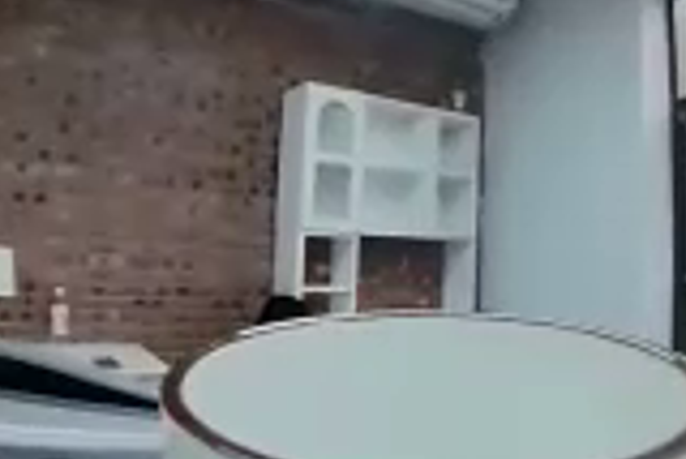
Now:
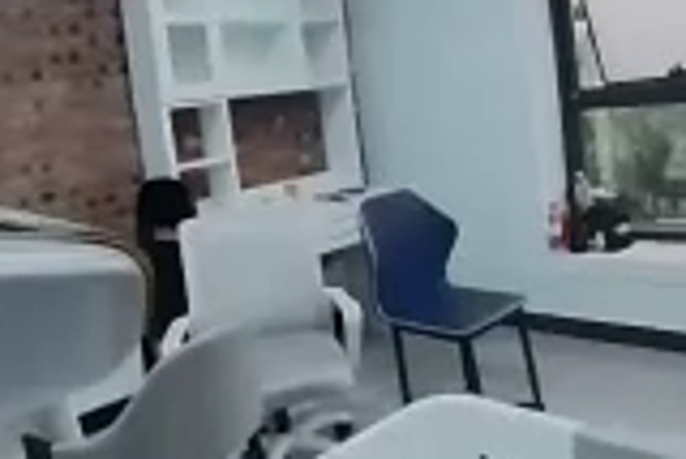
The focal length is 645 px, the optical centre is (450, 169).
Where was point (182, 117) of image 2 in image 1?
[315, 245]
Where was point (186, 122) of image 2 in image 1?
[319, 249]
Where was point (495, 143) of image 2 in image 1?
[604, 315]
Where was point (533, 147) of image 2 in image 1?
[642, 325]
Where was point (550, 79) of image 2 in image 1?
[666, 260]
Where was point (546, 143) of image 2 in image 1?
[655, 322]
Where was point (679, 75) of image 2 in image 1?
out of view
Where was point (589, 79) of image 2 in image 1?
out of view
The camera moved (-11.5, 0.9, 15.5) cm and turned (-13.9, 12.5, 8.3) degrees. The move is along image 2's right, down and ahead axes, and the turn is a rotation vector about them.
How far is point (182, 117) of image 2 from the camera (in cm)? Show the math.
Match in image 1: (315, 245)
Lens distortion: too large to triangulate
Estimated depth: about 259.6 cm
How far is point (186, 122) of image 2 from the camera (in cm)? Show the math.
Match in image 1: (319, 249)
Lens distortion: too large to triangulate
Estimated depth: about 261.2 cm
